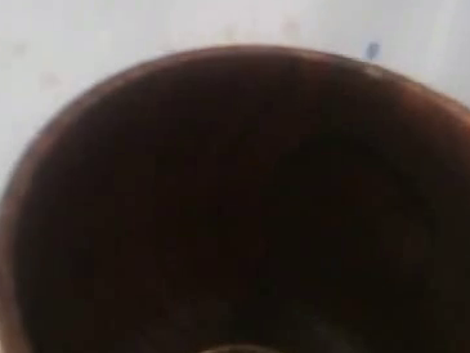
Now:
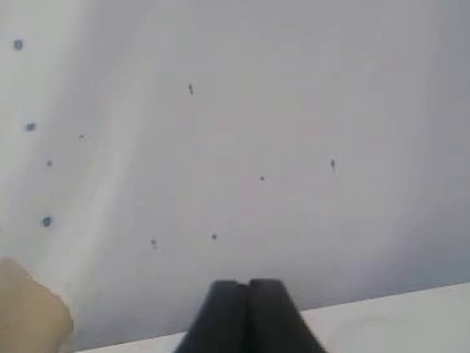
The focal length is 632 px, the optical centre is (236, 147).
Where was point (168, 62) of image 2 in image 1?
out of view
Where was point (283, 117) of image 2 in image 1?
out of view
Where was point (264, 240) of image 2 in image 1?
out of view
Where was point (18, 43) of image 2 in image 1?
out of view
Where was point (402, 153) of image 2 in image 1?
out of view
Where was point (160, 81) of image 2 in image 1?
out of view
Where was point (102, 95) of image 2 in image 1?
out of view
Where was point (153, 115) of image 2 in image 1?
out of view
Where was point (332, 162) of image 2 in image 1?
out of view
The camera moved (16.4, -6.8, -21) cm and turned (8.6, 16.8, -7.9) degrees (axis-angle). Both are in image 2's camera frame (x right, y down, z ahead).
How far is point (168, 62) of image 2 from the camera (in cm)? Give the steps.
Match in image 1: out of view, so can't triangulate
Depth ~ 68.1 cm
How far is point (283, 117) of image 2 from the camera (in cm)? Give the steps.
Match in image 1: out of view, so can't triangulate
Depth ~ 74.5 cm
